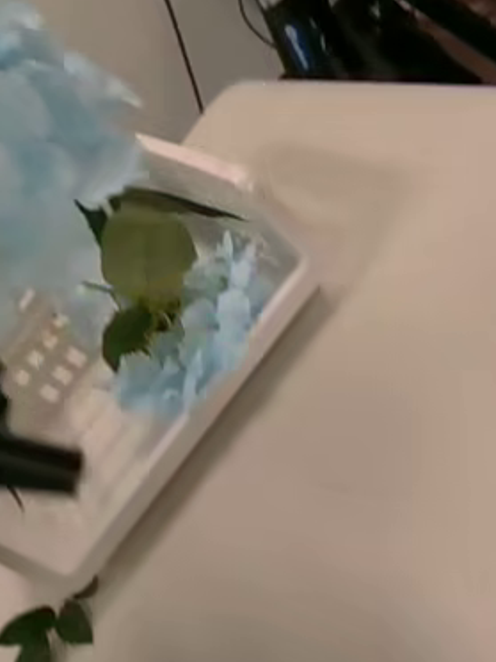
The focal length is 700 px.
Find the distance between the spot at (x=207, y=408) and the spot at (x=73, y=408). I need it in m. 0.261 meters
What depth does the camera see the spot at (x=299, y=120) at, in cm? 78.4 centimeters
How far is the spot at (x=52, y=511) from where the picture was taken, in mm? 655 millimeters
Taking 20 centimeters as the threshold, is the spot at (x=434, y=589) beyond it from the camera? Yes
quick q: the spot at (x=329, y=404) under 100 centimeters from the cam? Yes
